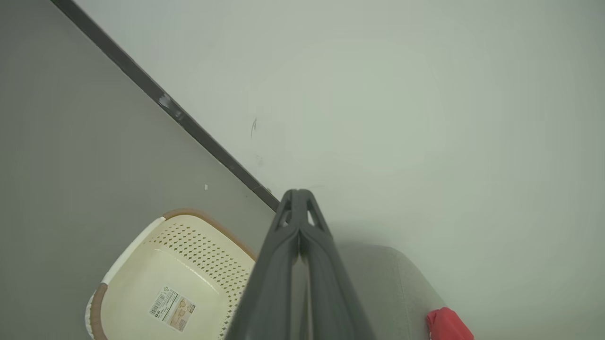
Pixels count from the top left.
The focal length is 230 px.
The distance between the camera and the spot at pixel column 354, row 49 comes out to 45.7cm.
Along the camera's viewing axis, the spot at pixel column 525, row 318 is 93.8cm out.
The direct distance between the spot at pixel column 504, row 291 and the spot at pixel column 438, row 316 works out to 61.9cm.
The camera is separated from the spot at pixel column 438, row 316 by 48.6cm.
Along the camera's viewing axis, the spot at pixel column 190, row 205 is 55.8cm out.
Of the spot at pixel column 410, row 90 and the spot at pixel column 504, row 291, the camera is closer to the spot at pixel column 410, row 90.
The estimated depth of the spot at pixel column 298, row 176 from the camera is 69.0cm.
